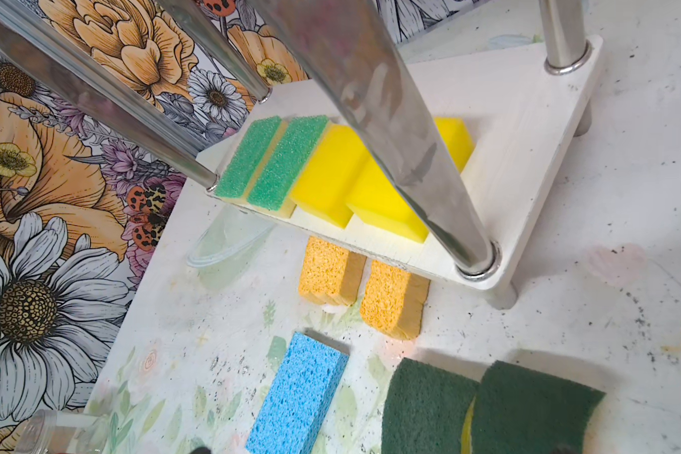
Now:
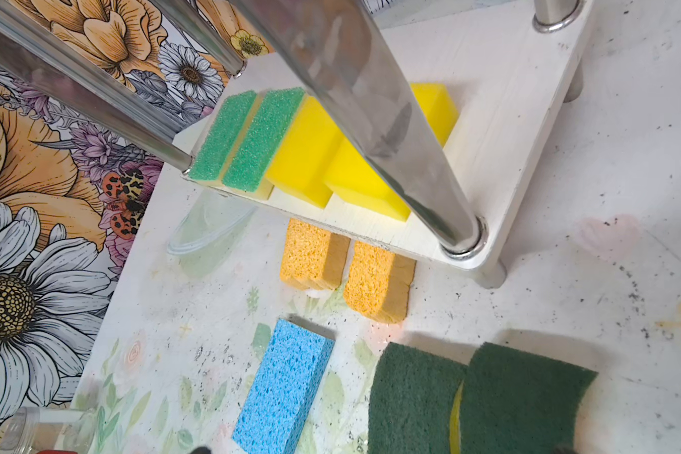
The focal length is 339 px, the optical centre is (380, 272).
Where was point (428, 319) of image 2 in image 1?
[441, 337]
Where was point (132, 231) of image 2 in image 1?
[152, 242]
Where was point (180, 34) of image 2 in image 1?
[210, 61]
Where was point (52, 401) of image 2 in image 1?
[65, 406]
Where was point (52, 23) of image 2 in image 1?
[92, 49]
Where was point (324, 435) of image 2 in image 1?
[337, 447]
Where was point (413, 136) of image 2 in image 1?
[437, 168]
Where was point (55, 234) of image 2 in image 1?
[81, 243]
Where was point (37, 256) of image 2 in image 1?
[62, 264]
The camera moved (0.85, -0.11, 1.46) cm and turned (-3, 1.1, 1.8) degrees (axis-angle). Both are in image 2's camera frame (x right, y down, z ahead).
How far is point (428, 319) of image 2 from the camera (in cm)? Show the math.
Match in image 1: (441, 337)
Lens distortion: small
Without the rotation = (441, 337) rotated by (3, -1.1, -1.8) degrees = (436, 317)
Shift in x = 436 − 428 = 8 px, too small to triangulate
Depth by eye ≈ 28.0 cm
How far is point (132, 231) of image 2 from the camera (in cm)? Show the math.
Match in image 1: (152, 242)
Lens distortion: small
Without the rotation = (152, 242) rotated by (3, -1.1, -1.8) degrees = (140, 231)
Shift in x = 140 − 132 = 8 px, too small to triangulate
Depth by eye ≈ 76.6 cm
